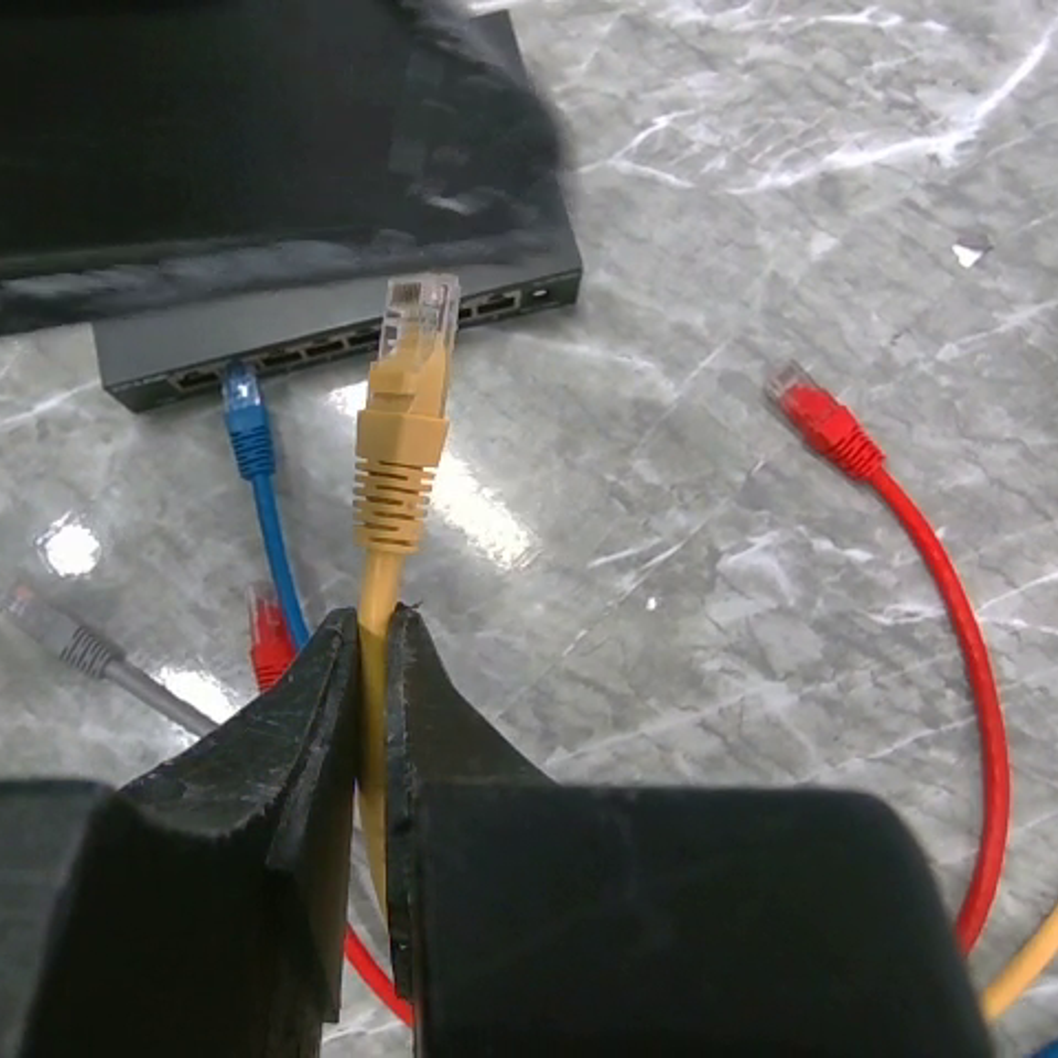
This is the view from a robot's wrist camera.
Suppose the robot picks up the yellow plug @ (400, 446), then the red plug @ (825, 424). Which way does its hand move between the picks, right or left?
Right
To put a marker next to the yellow plug @ (400, 446) on the side nearest the red plug @ (825, 424), should it go on the left or right of the yellow plug @ (400, 446) in the photo?
Right
